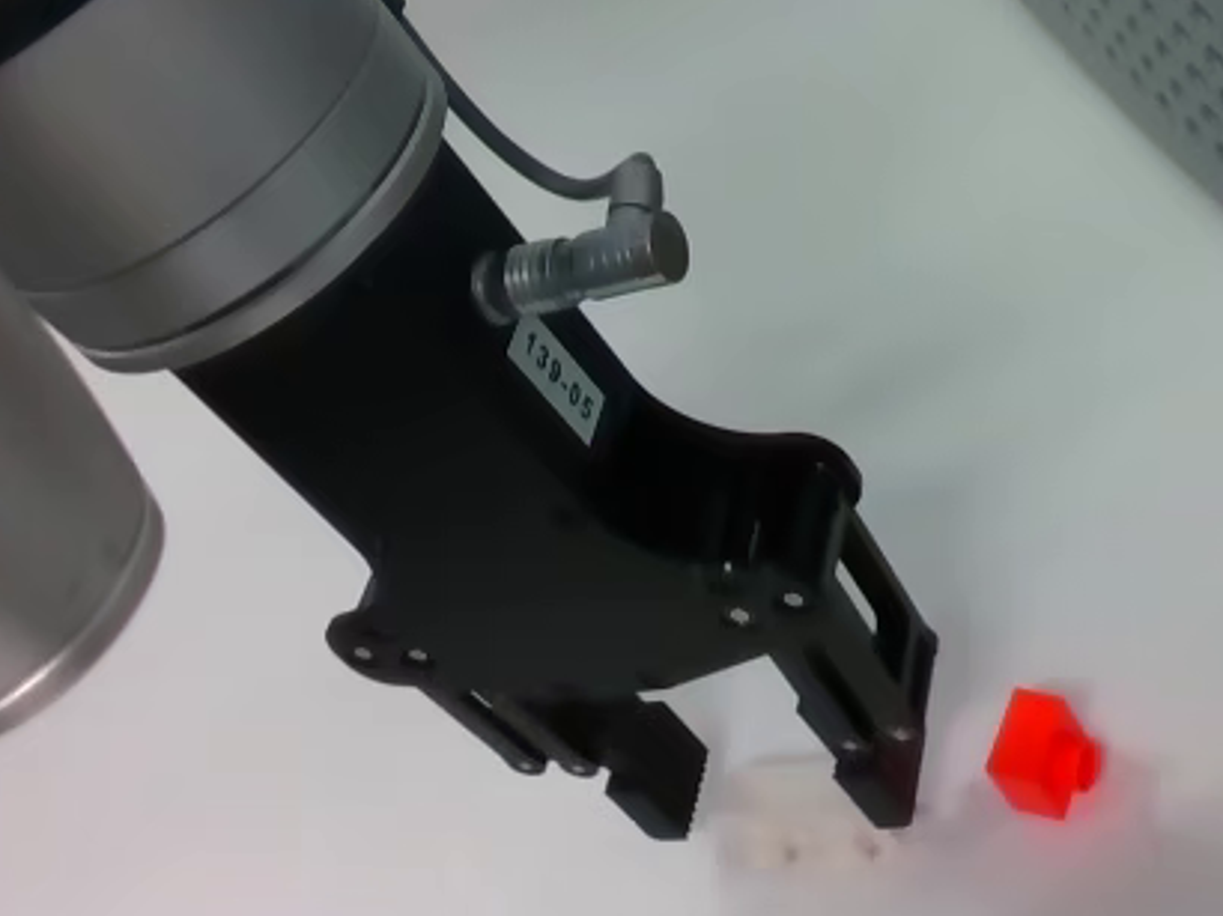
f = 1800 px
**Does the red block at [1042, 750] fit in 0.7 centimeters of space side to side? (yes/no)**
no

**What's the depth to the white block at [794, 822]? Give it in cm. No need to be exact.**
Close to 32 centimeters.

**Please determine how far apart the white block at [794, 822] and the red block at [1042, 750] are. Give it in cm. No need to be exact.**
Best guess: 5 centimeters.

